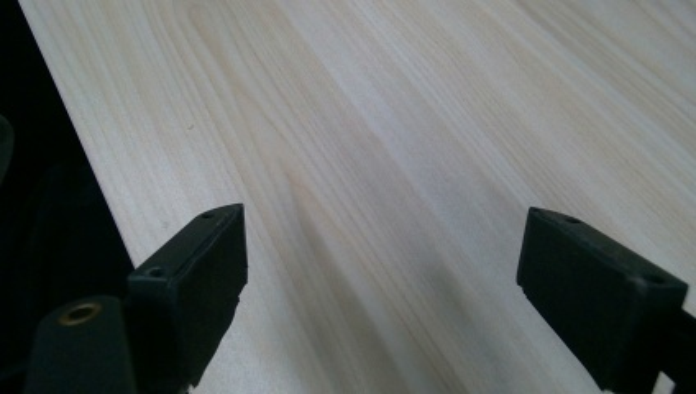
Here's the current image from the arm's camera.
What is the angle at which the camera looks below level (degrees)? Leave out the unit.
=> 73
